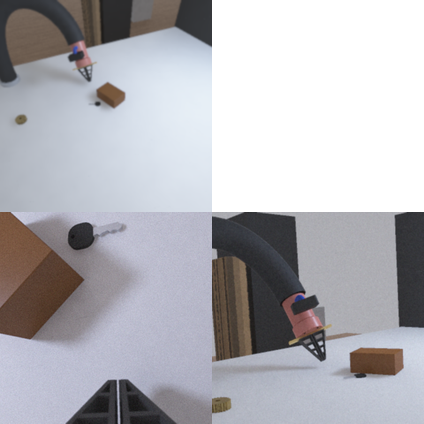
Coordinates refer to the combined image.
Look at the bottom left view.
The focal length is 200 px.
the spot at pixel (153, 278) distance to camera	5.7 inches.
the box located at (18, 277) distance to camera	5.1 inches.
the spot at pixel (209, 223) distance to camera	5.5 inches.
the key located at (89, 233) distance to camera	6.7 inches.
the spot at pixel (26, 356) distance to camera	6.5 inches.
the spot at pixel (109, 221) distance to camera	6.7 inches.
